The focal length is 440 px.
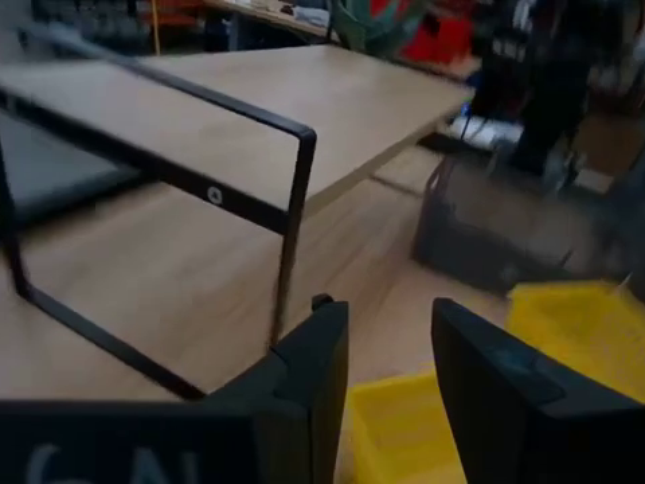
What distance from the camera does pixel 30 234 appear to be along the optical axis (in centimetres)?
36.6

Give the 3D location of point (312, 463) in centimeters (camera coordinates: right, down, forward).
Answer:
(-0.1, 3.2, 6.2)

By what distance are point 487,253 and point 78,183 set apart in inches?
15.17

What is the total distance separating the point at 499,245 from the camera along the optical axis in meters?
0.391

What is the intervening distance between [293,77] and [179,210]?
0.559 ft

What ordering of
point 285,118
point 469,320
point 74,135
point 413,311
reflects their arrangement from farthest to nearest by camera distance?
point 413,311 > point 74,135 > point 285,118 > point 469,320

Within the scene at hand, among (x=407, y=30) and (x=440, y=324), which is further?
(x=407, y=30)

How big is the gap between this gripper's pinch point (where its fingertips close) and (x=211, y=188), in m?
0.114

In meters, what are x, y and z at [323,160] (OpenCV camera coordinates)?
(0.001, -0.042, 0.228)

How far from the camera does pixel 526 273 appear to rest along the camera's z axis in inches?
15.33

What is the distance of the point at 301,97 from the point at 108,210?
0.216 m

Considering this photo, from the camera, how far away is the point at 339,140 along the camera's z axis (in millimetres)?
261

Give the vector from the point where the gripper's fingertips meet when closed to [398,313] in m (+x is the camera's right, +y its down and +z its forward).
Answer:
(0.046, 0.041, 0.257)

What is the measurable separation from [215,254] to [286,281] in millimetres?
207

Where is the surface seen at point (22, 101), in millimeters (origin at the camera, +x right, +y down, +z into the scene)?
(-149, -70, 229)

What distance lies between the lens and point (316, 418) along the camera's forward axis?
64 mm

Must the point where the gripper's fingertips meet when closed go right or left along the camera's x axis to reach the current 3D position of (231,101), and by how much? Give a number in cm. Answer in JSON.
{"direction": "left", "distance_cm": 5.3}

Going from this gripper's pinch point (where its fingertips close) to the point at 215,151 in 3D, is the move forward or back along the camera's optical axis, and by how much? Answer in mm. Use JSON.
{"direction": "forward", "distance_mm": 101}

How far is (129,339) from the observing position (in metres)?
0.294

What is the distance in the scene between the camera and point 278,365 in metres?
0.071

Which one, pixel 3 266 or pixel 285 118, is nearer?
pixel 285 118

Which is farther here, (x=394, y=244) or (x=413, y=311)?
(x=394, y=244)

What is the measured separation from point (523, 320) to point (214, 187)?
250mm

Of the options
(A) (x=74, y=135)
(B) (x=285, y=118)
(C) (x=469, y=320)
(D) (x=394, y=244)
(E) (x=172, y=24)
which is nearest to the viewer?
(C) (x=469, y=320)

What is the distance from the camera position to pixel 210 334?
31.0cm

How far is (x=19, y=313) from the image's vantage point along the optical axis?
0.975 feet

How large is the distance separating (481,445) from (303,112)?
25.7 cm
